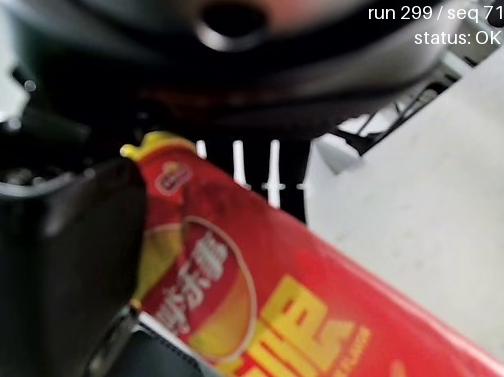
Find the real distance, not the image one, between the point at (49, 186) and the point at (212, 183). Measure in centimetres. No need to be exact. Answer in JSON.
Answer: {"answer_cm": 4}
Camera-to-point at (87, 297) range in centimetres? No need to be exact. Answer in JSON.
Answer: {"answer_cm": 6}
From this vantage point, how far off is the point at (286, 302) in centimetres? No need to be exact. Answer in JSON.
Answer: {"answer_cm": 7}
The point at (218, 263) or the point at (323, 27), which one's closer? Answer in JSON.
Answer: {"answer": "point at (323, 27)"}
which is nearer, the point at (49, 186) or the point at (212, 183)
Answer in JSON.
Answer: {"answer": "point at (49, 186)"}
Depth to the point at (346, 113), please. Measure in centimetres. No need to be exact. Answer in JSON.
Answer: {"answer_cm": 7}
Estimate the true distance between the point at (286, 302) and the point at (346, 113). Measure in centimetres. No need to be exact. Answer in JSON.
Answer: {"answer_cm": 5}
